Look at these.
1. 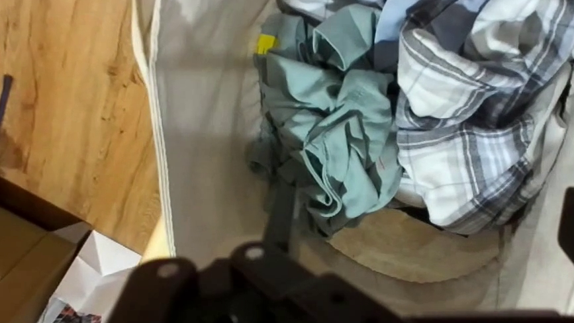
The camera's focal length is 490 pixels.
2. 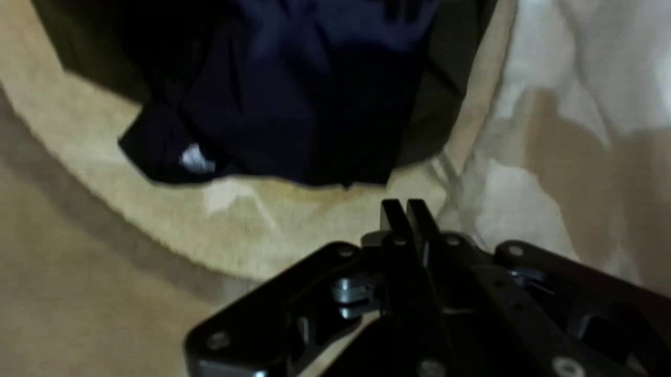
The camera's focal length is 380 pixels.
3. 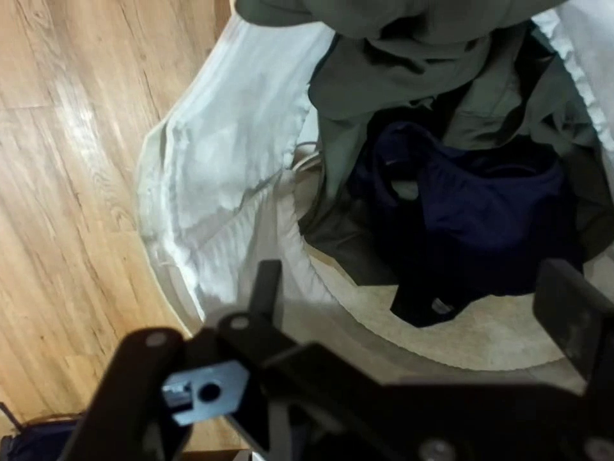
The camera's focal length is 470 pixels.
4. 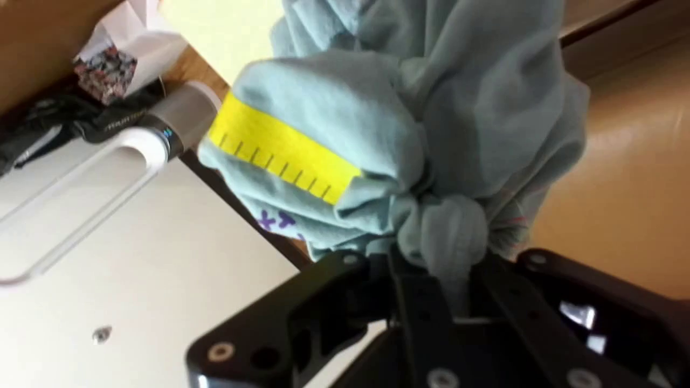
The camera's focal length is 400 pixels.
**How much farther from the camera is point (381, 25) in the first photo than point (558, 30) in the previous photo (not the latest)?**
5.0 centimeters

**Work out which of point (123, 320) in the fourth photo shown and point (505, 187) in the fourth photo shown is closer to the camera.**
point (505, 187) in the fourth photo shown

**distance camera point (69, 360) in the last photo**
approx. 148.3 centimeters

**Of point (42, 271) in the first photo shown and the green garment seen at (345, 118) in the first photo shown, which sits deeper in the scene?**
point (42, 271) in the first photo shown

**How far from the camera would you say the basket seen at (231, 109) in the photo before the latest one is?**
approx. 27.4 centimeters

